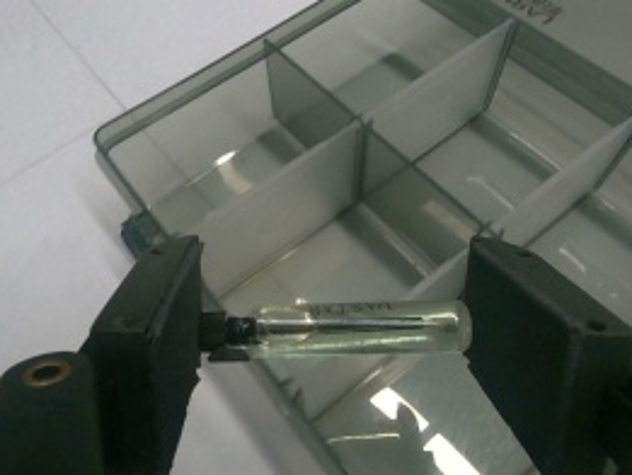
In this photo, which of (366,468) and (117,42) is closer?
(366,468)

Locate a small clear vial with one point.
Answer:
(366,323)

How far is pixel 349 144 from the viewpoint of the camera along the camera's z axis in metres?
0.15

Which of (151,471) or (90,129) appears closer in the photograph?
(151,471)

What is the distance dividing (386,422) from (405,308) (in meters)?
0.07

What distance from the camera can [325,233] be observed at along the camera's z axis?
179 millimetres

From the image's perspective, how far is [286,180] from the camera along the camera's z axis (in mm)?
148

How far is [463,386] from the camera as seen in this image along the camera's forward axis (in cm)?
15.3

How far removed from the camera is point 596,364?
0.220 feet

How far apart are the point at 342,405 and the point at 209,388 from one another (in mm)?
40

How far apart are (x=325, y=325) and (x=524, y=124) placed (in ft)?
0.49

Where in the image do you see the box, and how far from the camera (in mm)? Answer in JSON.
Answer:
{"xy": [451, 158], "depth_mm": 193}

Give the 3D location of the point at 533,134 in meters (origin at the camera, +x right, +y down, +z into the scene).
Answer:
(0.079, -0.038, 0.198)

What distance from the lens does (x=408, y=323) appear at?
0.278ft

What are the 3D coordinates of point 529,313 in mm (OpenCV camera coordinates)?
(30, 11, 76)

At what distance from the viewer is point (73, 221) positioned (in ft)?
0.61

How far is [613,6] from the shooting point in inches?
9.14

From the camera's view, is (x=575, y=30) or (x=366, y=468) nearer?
(x=366, y=468)

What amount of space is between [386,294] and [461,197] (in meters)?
0.04
